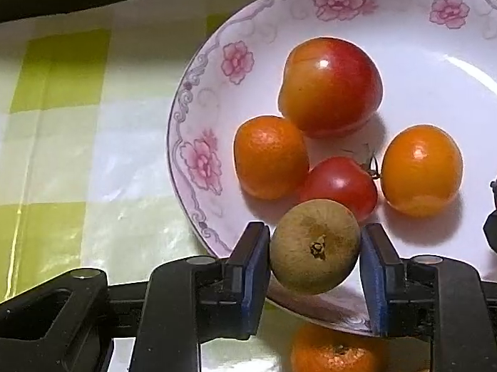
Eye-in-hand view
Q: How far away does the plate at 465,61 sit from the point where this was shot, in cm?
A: ~26 cm
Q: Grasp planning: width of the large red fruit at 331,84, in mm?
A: ~41 mm
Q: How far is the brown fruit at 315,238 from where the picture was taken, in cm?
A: ~14 cm
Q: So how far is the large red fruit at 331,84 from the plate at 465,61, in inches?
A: ~3 in
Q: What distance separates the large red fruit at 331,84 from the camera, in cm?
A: ~21 cm
